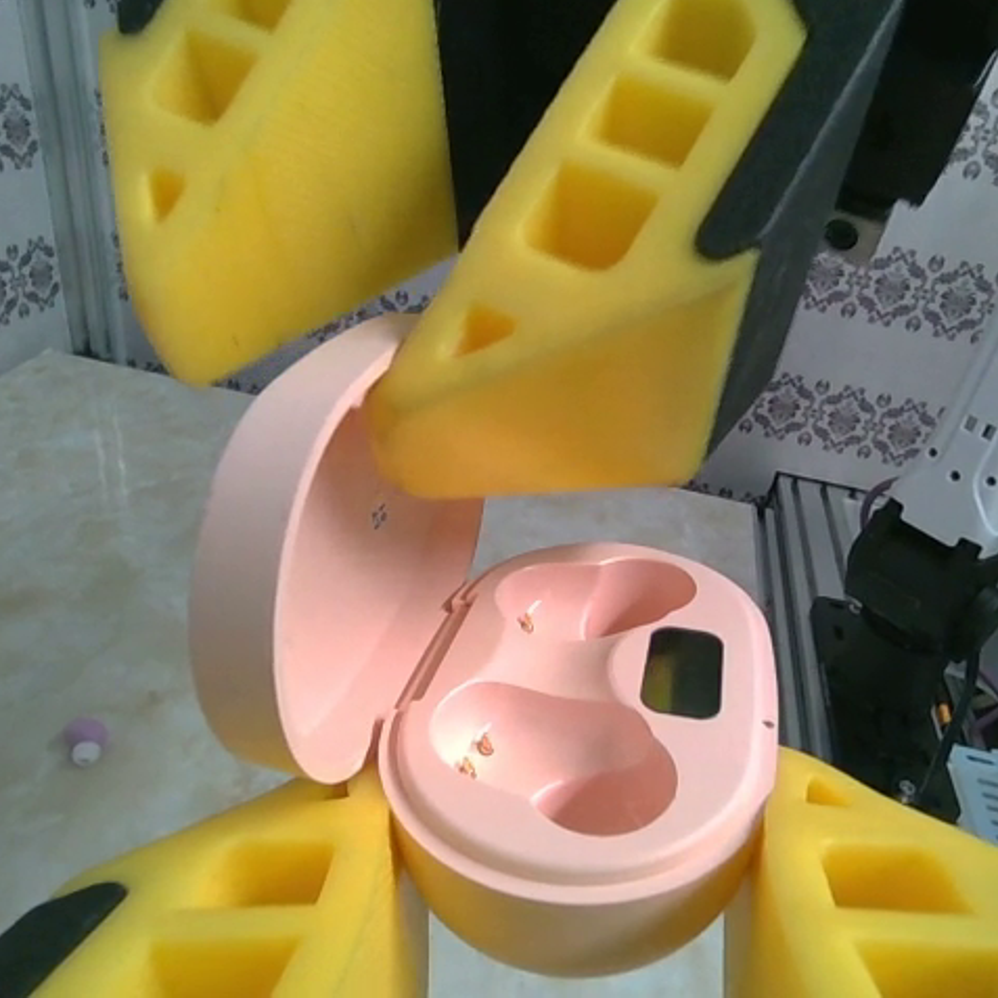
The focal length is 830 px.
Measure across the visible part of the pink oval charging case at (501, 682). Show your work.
Physical span: about 5.7 cm
Endpoints: (225, 457), (739, 876)
Apparent span = sqrt((739 - 225)^2 + (876 - 457)^2) = 663 px
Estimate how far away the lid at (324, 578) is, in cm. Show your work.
Physical span: about 4.4 cm
Endpoints: (268, 765), (404, 316)
Apparent span = sqrt((404 - 268)^2 + (765 - 316)^2) = 469 px
Depth = focal length * physical span / apparent span = 830 * 4.4 / 469 = 7.8 cm
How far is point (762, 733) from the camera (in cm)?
8.2
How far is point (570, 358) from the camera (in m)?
0.076
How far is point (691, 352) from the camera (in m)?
0.079
